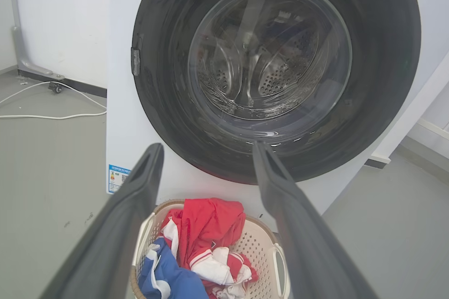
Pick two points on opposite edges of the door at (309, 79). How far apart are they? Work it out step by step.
Actual size ≈ 48.7 cm
Opposite edges: (133, 79), (412, 79)
Size in pixels = 412 - 133 = 279 px
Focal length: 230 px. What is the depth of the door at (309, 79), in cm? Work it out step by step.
Distance = focal length × actual size / size in pixels = 230 × 48.7 / 279 = 40.1 cm
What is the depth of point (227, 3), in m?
0.388
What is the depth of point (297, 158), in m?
0.481
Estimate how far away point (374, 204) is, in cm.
97.9
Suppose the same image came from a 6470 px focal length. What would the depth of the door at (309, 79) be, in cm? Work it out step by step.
Distance = focal length × actual size / size in pixels = 6470 × 48.7 / 279 = 1129.4 cm
